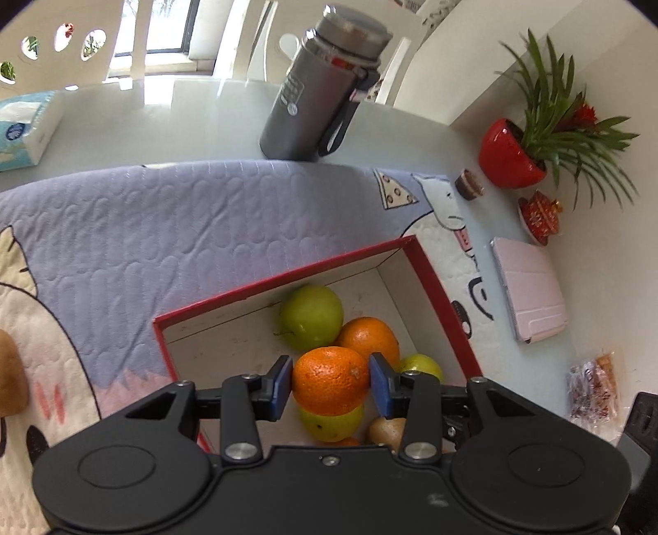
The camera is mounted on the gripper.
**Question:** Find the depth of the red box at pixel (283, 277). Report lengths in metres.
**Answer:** 0.195 metres

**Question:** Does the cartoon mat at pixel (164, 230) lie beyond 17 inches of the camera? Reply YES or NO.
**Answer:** NO

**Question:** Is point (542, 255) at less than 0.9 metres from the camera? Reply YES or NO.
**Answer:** YES

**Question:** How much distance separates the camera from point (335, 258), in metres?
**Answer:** 0.212 metres

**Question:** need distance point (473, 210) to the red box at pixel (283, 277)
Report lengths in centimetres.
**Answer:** 41.4 centimetres

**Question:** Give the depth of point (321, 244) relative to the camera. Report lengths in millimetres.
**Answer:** 286 millimetres

